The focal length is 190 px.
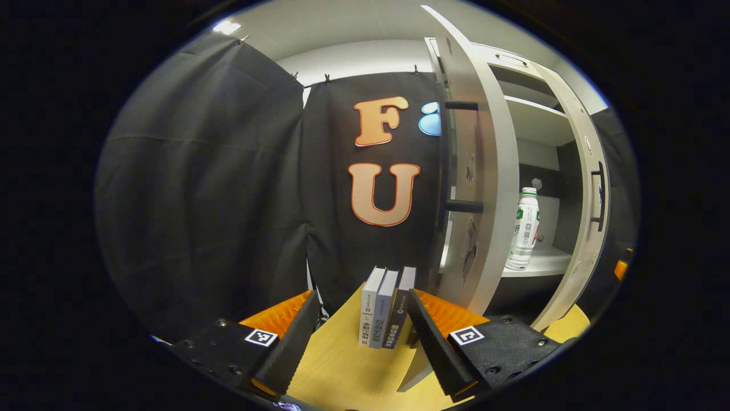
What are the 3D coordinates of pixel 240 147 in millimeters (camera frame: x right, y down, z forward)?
(-474, -264, 544)

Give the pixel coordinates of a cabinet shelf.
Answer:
(542, 264)

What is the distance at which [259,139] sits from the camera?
0.62 metres

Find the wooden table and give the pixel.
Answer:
(343, 370)

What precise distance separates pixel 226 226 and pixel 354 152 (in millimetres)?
684

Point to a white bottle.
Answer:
(525,229)

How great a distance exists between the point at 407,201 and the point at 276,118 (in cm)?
75.2

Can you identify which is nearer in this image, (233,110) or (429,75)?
(233,110)

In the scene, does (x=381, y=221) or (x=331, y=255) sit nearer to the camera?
(x=381, y=221)

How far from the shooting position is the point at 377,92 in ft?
2.65

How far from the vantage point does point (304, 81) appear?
892mm

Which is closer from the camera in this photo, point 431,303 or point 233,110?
point 431,303

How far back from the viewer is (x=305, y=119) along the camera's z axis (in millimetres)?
843

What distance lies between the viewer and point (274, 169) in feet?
2.33

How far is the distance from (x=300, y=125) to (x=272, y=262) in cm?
77.4

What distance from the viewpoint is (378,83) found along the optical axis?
803 millimetres

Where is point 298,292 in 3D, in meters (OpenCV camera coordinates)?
(-0.347, 0.504, 0.826)

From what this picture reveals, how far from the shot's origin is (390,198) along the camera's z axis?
0.82 m

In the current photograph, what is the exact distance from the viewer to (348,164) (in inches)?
34.49

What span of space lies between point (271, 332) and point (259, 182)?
71.4cm
